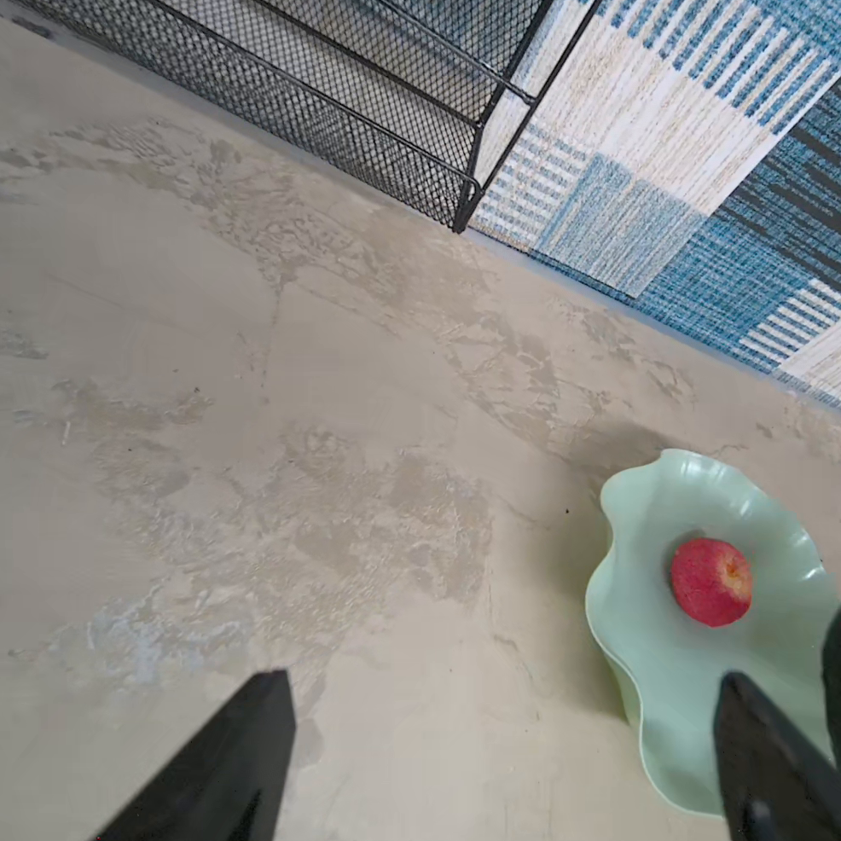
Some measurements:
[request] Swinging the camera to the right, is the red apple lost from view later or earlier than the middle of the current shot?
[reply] later
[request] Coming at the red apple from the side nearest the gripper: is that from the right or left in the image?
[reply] left
